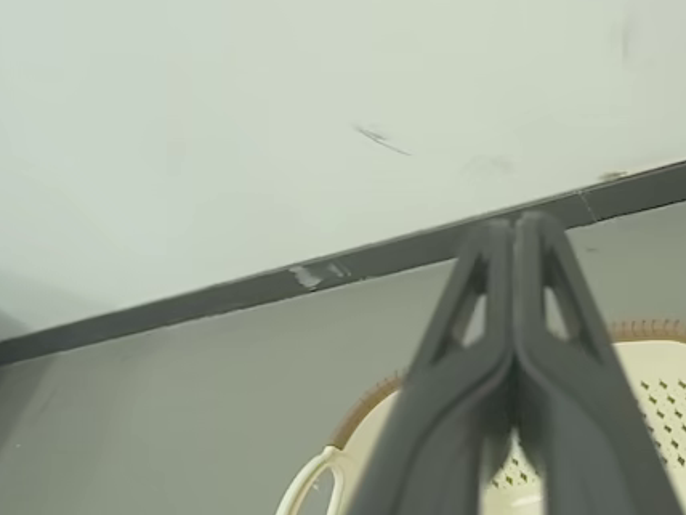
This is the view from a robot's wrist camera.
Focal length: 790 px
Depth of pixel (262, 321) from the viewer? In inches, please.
38.1 inches
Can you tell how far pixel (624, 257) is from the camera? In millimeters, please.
694 millimeters
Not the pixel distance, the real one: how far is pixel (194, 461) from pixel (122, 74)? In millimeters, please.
395 millimeters
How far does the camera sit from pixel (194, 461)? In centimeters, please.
86.5 centimeters
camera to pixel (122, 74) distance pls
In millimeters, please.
763 millimeters
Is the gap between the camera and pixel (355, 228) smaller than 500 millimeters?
no
